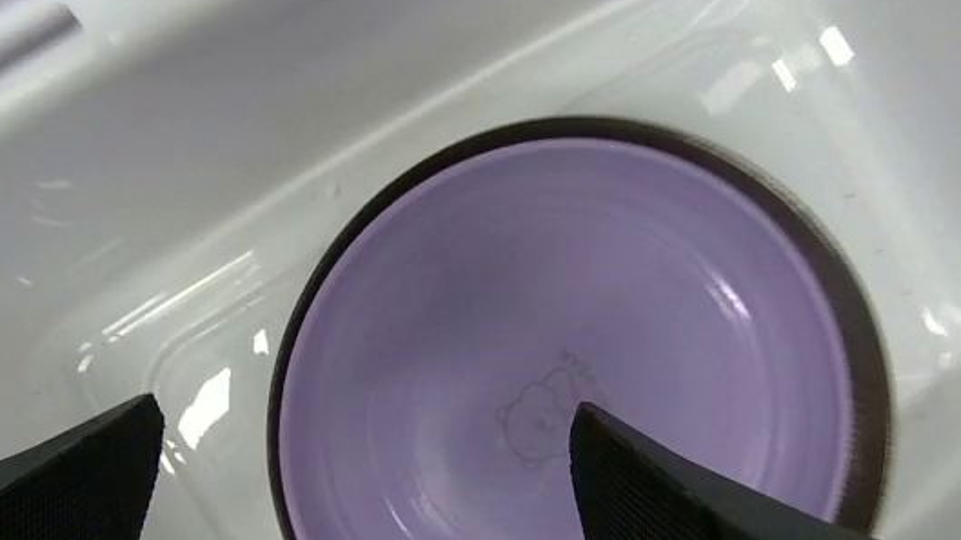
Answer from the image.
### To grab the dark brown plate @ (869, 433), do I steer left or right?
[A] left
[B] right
B

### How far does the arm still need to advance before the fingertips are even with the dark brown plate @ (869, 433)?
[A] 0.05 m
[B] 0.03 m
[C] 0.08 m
A

